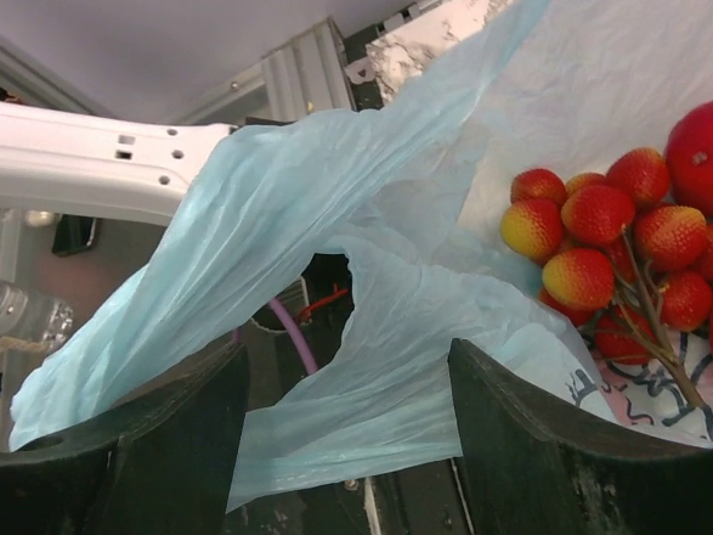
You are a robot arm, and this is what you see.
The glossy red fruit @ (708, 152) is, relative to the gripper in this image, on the right.
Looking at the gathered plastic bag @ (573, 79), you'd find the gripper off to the left in this shot.
